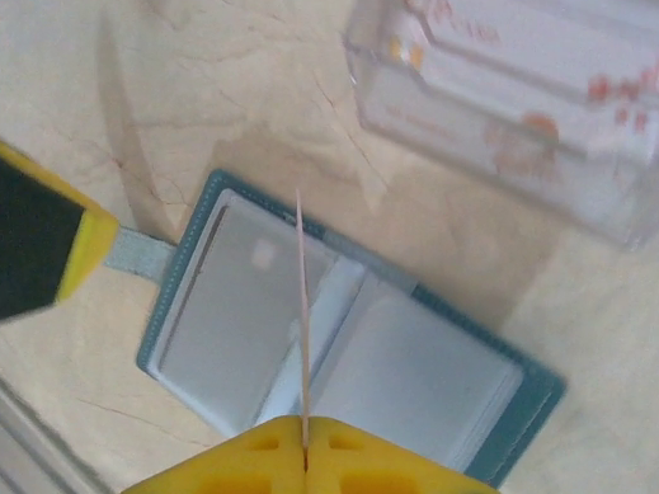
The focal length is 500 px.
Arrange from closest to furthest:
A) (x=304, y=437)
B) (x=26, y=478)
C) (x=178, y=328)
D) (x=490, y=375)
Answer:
1. (x=304, y=437)
2. (x=490, y=375)
3. (x=178, y=328)
4. (x=26, y=478)

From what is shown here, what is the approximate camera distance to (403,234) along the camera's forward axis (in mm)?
190

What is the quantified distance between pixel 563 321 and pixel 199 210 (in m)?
0.148

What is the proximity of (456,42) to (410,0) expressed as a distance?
0.018m

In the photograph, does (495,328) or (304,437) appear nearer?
(304,437)

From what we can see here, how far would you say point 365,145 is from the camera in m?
0.193

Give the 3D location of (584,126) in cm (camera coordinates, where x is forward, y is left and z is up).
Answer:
(14.5, -7.1, 3.4)

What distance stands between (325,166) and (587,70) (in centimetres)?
9.6

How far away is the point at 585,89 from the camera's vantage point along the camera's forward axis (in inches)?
5.36

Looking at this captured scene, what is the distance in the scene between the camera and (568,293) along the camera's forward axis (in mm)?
172

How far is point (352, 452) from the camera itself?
0.243 ft

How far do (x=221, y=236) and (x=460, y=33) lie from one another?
0.383 feet

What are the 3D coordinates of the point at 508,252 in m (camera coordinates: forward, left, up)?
(0.178, -0.062, -0.002)

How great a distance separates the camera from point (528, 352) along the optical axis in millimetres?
178

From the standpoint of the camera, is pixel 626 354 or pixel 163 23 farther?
pixel 163 23

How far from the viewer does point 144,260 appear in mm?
226

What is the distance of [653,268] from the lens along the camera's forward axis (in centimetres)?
16.4

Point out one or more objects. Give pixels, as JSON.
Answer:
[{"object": "thin pale card", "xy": [305, 332]}, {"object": "clear box", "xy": [532, 78]}]
